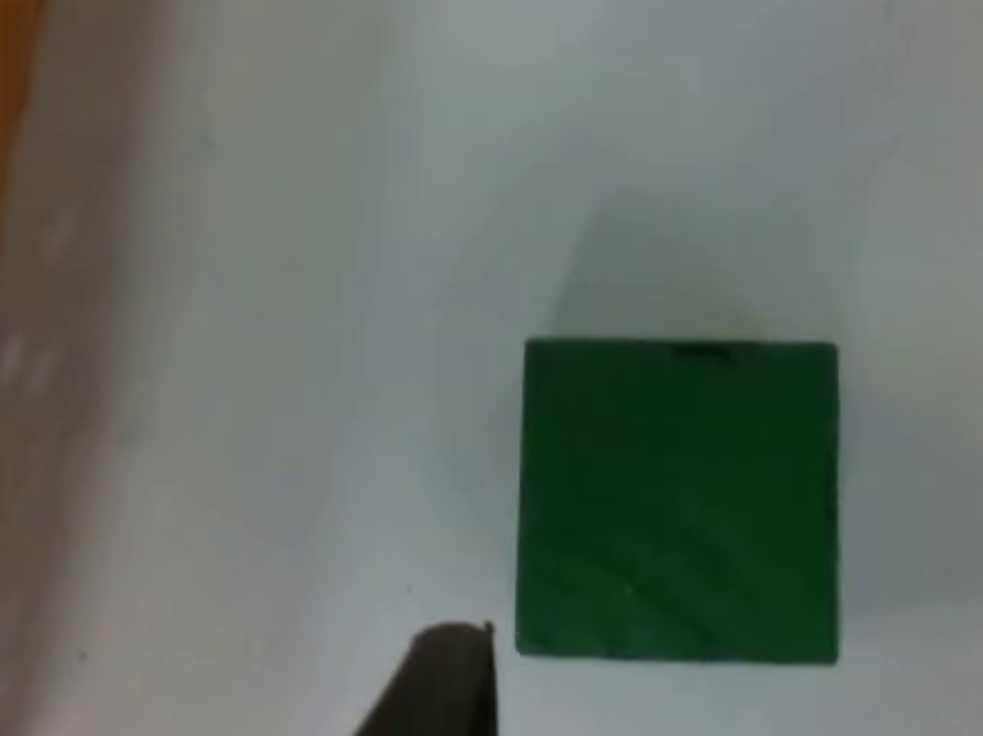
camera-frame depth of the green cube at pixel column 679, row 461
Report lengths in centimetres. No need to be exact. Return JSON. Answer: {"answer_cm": 22}
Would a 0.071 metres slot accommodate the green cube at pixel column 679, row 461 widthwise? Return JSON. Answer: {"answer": true}
